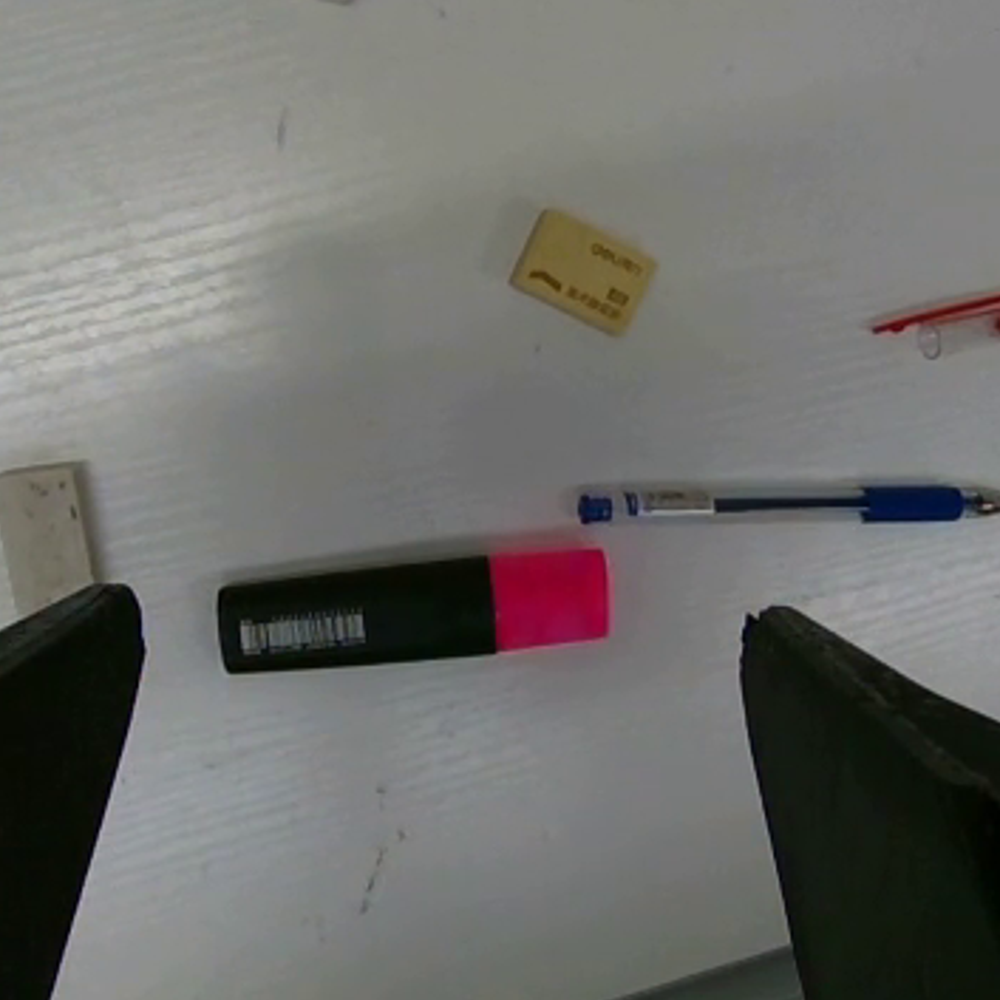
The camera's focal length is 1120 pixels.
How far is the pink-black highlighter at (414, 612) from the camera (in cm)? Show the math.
Actual span ~ 10.5 cm
Opposite edges: (219, 634), (607, 592)
Span in pixels = sqrt((607 - 219)**2 + (634 - 592)**2) = 390 px
Distance from the camera = focal length * actual span / span in pixels = 1120 * 10.5 / 390 = 30.2 cm
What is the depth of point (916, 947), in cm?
8.9
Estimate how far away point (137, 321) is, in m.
0.285
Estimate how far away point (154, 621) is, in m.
0.300
